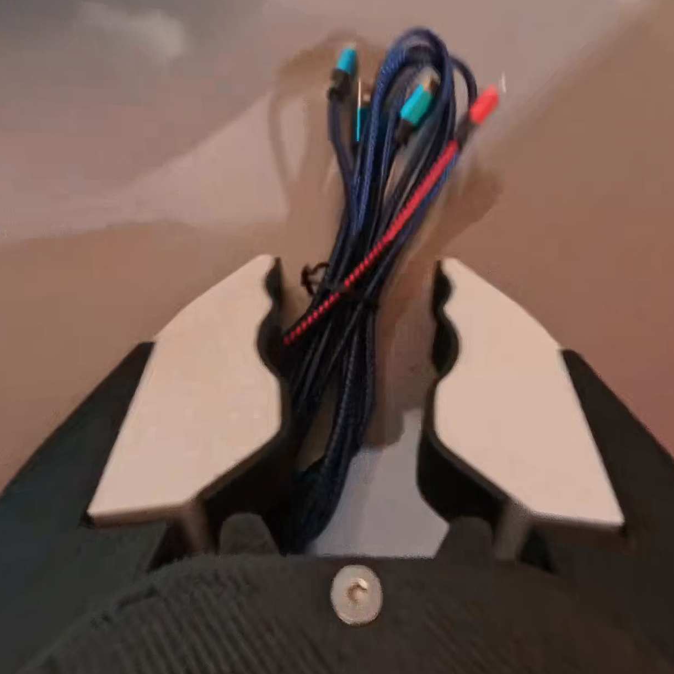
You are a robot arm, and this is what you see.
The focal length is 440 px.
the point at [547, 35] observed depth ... 6.9 in
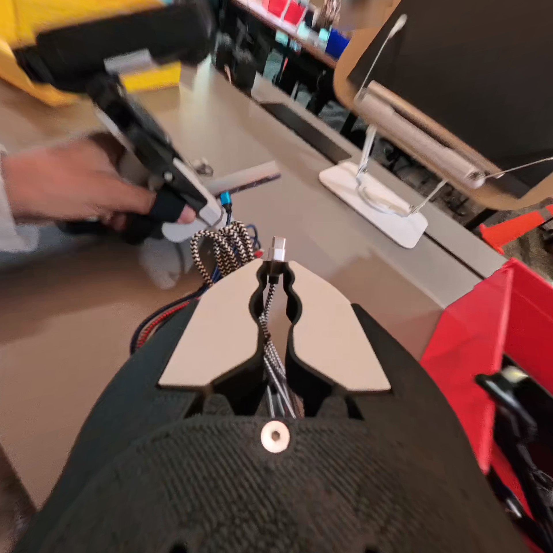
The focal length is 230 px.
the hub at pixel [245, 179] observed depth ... 9.0 in
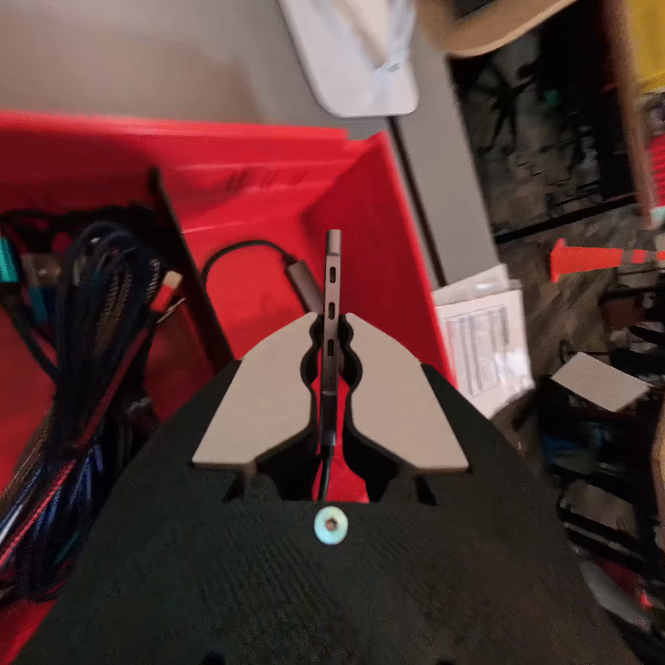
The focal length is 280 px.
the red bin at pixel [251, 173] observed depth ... 6.6 in
